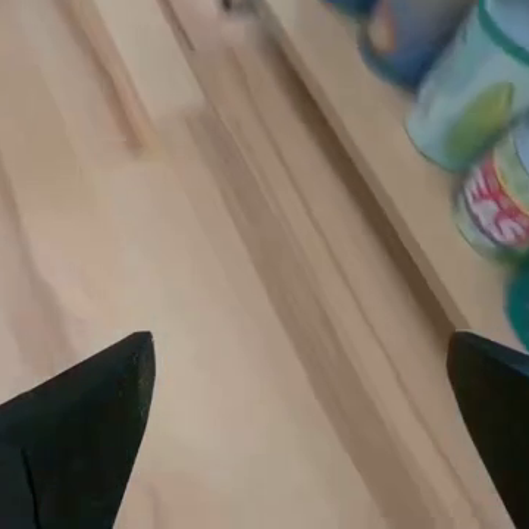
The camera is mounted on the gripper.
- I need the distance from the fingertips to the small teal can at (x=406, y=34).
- Close to 24.6 cm.
